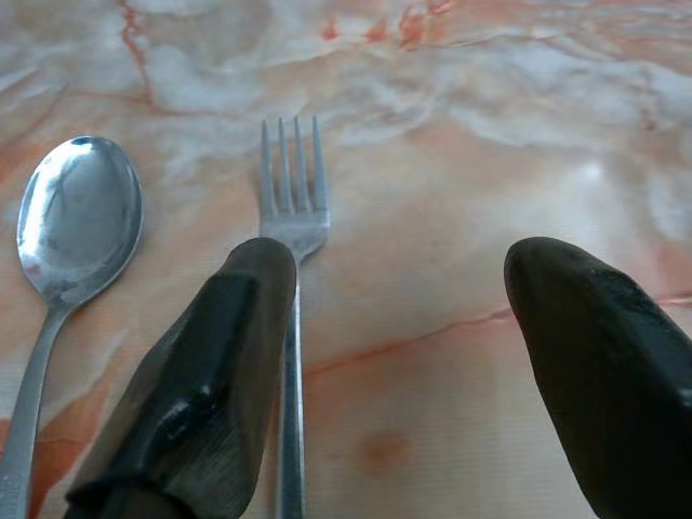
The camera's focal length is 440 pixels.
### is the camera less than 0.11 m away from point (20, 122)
no

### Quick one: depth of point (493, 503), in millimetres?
about 101 mm

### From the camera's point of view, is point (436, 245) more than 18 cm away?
no

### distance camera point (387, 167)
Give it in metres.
about 0.161 m

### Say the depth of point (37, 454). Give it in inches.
about 4.4 in

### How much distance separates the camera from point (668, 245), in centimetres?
about 13.6 cm

